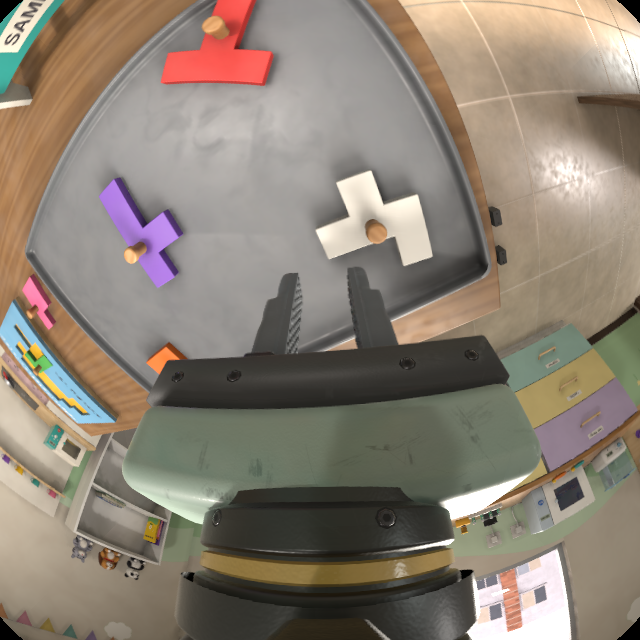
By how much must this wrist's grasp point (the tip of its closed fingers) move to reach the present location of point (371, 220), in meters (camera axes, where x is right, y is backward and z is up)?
(0.035, -0.020, 0.051)

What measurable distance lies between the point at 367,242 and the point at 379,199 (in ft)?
0.116

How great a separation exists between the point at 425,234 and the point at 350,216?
0.204 feet

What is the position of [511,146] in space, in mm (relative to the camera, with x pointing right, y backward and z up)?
(779, -702, 705)

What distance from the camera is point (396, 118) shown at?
5.75 inches

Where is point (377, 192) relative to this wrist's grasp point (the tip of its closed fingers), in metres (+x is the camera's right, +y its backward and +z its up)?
(0.039, -0.010, 0.070)

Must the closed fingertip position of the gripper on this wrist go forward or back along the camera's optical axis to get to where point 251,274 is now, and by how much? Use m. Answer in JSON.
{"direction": "forward", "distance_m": 0.062}

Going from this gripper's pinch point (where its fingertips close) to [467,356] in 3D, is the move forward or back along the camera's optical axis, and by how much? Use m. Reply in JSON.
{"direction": "back", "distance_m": 0.094}

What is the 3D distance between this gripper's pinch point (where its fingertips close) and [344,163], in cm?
9.4

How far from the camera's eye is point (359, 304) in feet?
0.398

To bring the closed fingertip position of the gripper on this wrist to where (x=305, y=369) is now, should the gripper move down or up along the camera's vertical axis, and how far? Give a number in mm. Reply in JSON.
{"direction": "down", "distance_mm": 36}

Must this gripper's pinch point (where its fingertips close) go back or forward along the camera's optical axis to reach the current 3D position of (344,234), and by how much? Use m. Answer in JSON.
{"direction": "forward", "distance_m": 0.031}

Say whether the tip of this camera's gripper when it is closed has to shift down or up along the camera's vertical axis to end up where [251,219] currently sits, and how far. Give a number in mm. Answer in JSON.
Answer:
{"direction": "up", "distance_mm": 58}

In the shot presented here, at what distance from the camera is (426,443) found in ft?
0.162

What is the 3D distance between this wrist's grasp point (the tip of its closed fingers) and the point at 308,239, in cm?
6.2

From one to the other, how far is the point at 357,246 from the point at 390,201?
4.4 cm

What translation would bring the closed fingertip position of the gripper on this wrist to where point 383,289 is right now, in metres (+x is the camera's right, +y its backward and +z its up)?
(0.055, -0.070, 0.005)

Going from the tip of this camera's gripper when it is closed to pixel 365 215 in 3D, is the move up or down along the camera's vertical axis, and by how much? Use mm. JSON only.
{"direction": "up", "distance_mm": 55}

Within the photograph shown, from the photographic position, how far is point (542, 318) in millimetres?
1203

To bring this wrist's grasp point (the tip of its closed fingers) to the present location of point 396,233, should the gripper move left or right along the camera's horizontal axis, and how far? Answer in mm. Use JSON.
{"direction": "right", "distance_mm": 57}
